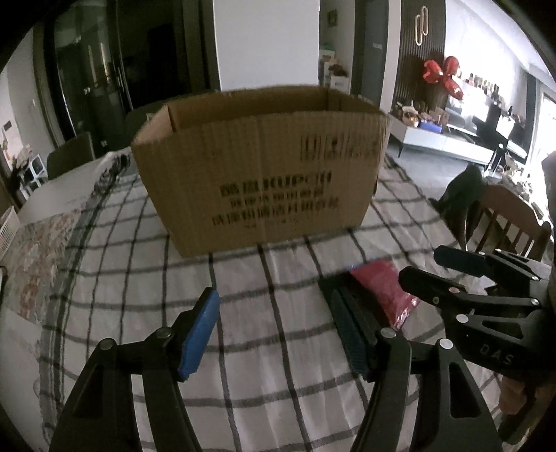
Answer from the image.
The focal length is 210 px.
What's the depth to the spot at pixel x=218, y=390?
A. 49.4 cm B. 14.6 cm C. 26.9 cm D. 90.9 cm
B.
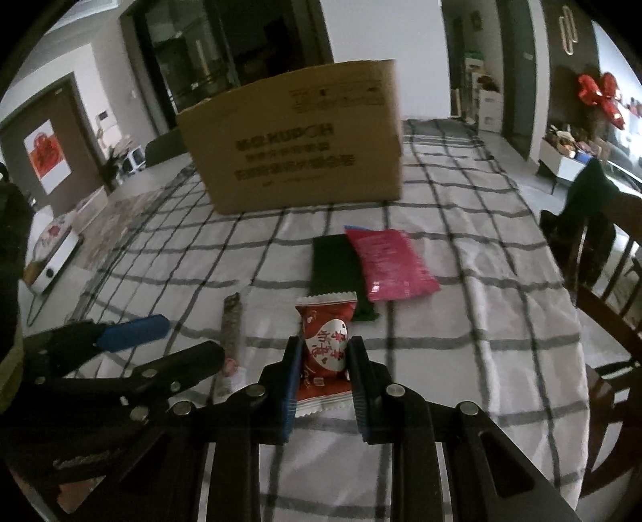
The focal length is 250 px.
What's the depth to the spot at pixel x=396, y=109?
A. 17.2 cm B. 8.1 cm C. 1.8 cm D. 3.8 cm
A.
